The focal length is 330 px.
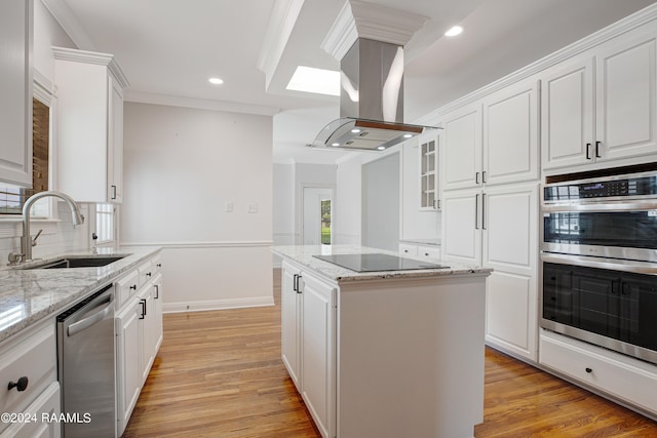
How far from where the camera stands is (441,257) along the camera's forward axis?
3369 mm

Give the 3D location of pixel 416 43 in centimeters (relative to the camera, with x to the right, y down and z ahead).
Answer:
(60, -121, 225)

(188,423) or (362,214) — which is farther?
(362,214)

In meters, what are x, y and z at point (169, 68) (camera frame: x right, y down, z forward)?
(-1.52, -1.45, 3.14)

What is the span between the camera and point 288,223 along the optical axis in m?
7.71

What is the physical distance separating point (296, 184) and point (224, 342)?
4.98 m

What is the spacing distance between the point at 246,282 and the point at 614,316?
3573 millimetres

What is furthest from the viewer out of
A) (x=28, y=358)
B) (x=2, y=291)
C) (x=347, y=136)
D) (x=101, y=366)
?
(x=347, y=136)

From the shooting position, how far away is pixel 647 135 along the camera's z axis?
183cm

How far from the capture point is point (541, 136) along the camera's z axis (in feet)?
7.98

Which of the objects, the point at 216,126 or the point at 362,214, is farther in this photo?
the point at 362,214

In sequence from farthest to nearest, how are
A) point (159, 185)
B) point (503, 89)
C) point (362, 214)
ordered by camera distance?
point (362, 214) → point (159, 185) → point (503, 89)

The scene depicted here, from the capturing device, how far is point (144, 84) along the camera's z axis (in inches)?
138

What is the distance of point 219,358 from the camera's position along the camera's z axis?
105 inches

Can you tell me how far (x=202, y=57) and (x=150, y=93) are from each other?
4.03 feet

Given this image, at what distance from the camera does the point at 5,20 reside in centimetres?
121

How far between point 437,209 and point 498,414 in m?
2.22

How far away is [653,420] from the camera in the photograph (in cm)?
186

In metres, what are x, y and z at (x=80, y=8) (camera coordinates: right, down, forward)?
(-1.72, -1.46, 2.26)

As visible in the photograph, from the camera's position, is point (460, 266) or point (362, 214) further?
point (362, 214)

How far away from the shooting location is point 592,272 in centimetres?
212

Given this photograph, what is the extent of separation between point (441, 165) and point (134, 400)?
3.25 m

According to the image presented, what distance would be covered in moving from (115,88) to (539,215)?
342cm
